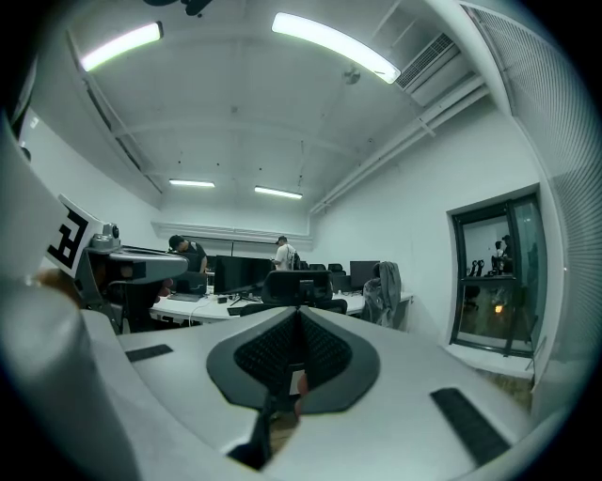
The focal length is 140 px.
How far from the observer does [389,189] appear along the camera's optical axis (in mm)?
2247

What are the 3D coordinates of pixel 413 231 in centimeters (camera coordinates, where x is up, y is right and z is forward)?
(11.2, 167.7, 181.7)

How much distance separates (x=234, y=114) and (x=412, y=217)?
3337 millimetres

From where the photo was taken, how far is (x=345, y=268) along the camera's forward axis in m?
3.359

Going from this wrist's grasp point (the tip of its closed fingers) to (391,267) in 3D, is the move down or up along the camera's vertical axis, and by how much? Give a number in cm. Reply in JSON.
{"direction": "down", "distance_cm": 22.4}

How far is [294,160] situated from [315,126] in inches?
40.79

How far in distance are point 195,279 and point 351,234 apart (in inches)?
121.81

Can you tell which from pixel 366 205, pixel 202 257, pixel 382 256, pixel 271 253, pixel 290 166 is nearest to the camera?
pixel 202 257

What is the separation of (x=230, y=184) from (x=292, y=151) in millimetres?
2290

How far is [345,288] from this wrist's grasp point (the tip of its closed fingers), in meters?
2.050

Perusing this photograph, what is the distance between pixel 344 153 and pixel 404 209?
5.329ft

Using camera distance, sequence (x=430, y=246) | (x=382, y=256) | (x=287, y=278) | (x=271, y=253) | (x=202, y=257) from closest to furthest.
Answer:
(x=287, y=278)
(x=430, y=246)
(x=202, y=257)
(x=382, y=256)
(x=271, y=253)

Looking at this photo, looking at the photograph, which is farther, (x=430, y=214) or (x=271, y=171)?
(x=271, y=171)

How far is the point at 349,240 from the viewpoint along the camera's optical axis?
331.0 cm

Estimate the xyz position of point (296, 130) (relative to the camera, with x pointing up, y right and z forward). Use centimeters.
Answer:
(198.5, -9.5, 221.0)

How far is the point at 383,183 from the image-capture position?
2.384 m

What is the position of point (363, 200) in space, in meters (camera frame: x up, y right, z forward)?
(0.845, 1.349, 2.912)

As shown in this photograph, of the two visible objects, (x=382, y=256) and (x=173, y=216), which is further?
(x=173, y=216)

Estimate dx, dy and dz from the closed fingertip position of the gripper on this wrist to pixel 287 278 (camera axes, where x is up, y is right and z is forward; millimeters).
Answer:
(-126, -59, 519)

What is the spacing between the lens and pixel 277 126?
6.932ft

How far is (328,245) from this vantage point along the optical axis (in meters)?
4.193

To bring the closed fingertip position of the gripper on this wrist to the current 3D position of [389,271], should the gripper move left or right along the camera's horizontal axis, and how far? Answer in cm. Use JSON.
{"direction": "right", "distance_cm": 86.0}

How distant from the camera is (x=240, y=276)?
1372mm

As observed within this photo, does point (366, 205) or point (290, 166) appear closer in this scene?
point (366, 205)

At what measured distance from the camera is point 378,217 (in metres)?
2.494

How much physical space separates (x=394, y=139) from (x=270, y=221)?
3.964m

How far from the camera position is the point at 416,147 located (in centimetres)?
166.5
